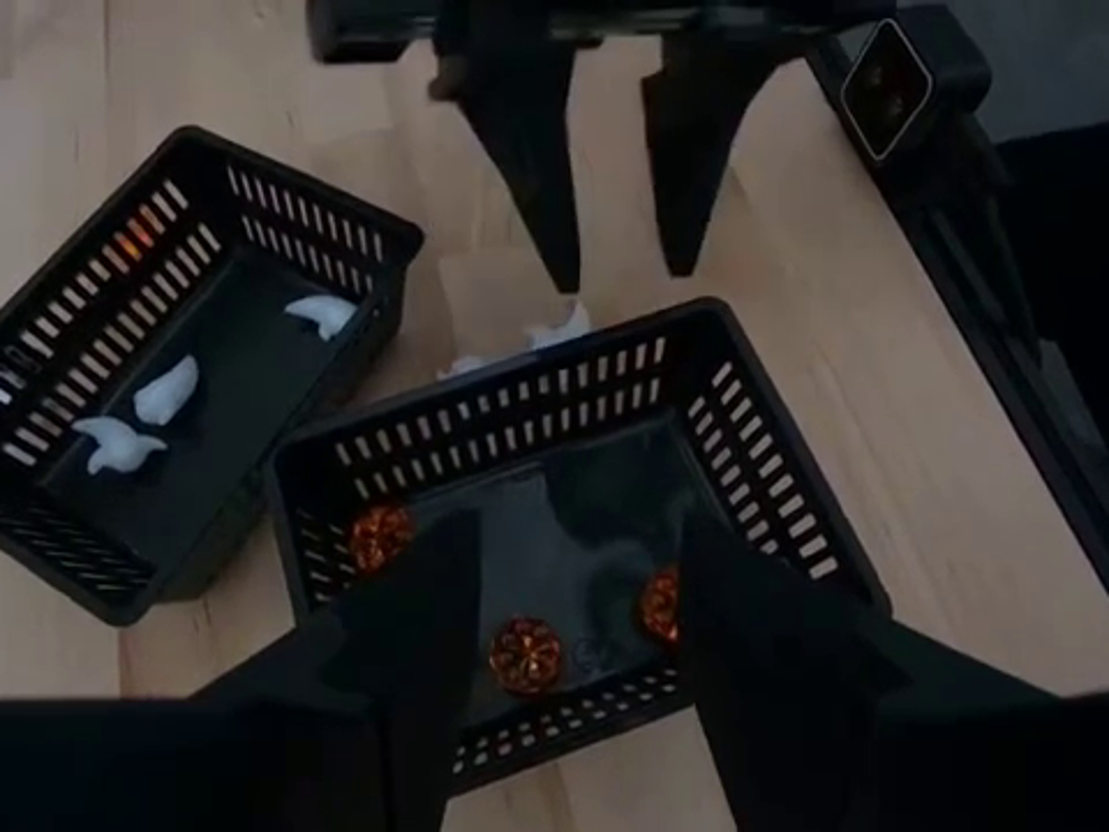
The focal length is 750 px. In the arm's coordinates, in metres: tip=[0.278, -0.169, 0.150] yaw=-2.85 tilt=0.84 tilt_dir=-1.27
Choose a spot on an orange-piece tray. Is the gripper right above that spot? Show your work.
Orange-piece tray: pixel (752, 451)
Spot straight below the gripper: (555, 697)
Offset right in the image ~ 0.065 m
Offset up in the image ~ 0.071 m
Image right, in the arm's axes = (cos(yaw), sin(yaw)) = (cos(-2.85), sin(-2.85)) = (-0.958, -0.287)
Image up, in the arm's axes = (-sin(yaw), cos(yaw)) = (0.287, -0.958)
Move = offset right * image right + offset up * image up = 0.065 * (-0.958, -0.287) + 0.071 * (0.287, -0.958) = (-0.042, -0.087) m
Target = tip + move = (0.278, -0.169) + (-0.042, -0.087) = (0.236, -0.256) m
Distance to move = sqrt((-0.042)**2 + (-0.087)**2) = 0.097 m
Lined up (within 0.02 m)? 0.097 >= 0.02, so no
